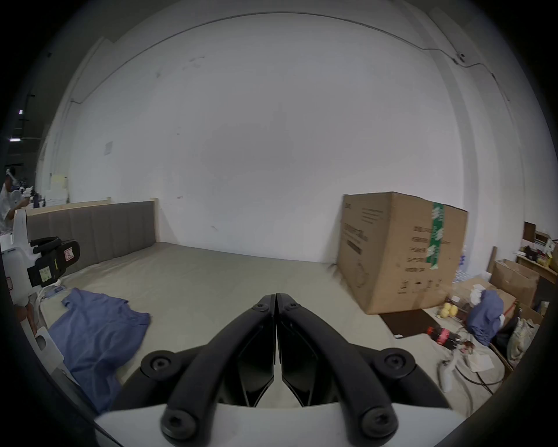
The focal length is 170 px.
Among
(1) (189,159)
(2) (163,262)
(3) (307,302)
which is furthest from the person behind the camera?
(1) (189,159)

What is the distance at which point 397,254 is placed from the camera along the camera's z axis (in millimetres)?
512

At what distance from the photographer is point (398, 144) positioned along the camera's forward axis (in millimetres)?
978

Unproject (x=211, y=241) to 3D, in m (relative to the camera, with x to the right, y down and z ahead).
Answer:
(-0.528, 0.135, 1.215)

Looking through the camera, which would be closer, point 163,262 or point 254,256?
point 163,262

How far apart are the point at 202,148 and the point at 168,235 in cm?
78.8

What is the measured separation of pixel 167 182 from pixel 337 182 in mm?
1359

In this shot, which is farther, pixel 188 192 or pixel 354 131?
pixel 188 192

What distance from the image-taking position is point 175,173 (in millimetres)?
1157

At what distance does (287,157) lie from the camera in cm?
107.8

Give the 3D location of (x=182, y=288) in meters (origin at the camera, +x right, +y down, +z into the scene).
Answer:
(-0.439, 0.290, 0.631)

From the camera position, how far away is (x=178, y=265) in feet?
2.786

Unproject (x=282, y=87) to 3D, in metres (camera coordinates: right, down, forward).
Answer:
(0.025, -1.055, 0.991)

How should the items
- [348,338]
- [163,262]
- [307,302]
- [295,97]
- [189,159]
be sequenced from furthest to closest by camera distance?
[189,159]
[295,97]
[163,262]
[307,302]
[348,338]

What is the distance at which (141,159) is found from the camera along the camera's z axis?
3.766ft

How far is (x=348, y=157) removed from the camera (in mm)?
1041

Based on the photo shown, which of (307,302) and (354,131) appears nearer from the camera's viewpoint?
(307,302)

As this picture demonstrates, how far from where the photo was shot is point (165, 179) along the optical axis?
3.833 feet

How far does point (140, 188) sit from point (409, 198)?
1959 millimetres

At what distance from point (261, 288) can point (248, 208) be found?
0.602 metres

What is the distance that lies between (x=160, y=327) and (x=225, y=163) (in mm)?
1078

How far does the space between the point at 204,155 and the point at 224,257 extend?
784 millimetres

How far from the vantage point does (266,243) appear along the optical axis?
46.42 inches
